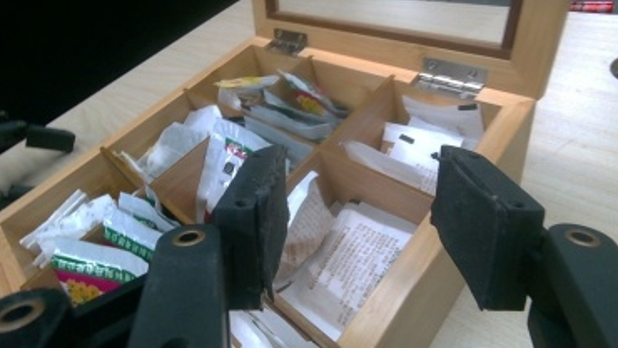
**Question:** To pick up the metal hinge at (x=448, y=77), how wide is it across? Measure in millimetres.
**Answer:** 18

